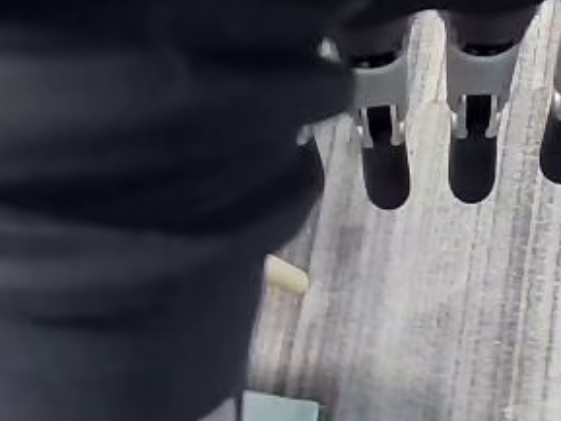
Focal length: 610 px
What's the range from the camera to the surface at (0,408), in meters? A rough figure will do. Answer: About 0.06 m
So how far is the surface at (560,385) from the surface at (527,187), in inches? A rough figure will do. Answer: About 7 in
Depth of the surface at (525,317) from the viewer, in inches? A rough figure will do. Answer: About 18 in
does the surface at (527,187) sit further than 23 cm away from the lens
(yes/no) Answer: Yes
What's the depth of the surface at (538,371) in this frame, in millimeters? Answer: About 441 mm
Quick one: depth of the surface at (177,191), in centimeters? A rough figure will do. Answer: About 6 cm
